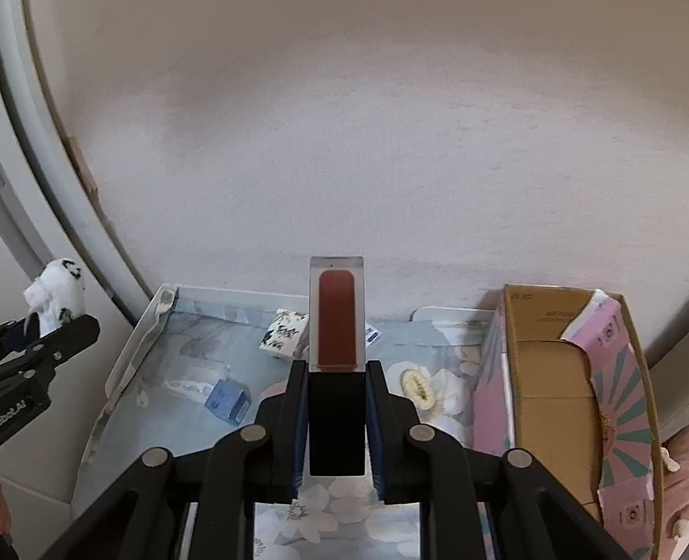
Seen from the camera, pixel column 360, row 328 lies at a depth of 11 centimetres.
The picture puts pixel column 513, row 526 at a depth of 5 centimetres.
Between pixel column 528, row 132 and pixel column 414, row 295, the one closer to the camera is pixel column 528, row 132.
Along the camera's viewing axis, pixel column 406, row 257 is 34 centimetres out.
